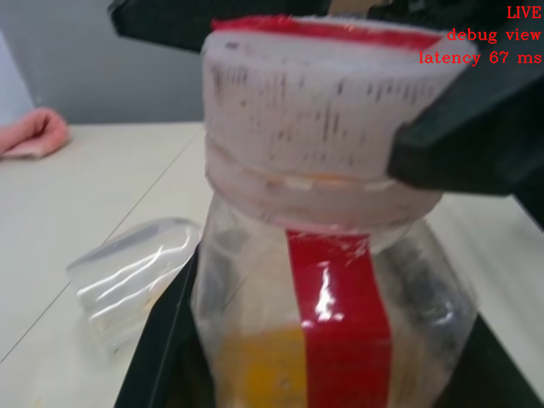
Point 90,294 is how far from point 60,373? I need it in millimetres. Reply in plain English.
The straight-line distance between point 60,373 and point 90,294 is 62 mm.

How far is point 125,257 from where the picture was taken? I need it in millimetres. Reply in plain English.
The distance between the lens and point 125,257 is 219 mm.

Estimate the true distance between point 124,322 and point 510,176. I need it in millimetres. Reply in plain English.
Point 124,322 and point 510,176 are 227 mm apart.

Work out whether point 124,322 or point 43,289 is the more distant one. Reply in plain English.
Of point 124,322 and point 43,289, the one with the larger depth is point 43,289.

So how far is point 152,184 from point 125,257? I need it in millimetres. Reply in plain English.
Between point 152,184 and point 125,257, the distance is 230 mm.

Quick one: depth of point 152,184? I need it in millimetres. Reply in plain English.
The camera sees point 152,184 at a depth of 433 mm.

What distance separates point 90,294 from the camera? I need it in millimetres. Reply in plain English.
Point 90,294 is at a depth of 207 mm.

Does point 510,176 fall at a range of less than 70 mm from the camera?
yes

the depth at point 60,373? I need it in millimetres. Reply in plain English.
In this image, the depth of point 60,373 is roughly 218 mm.

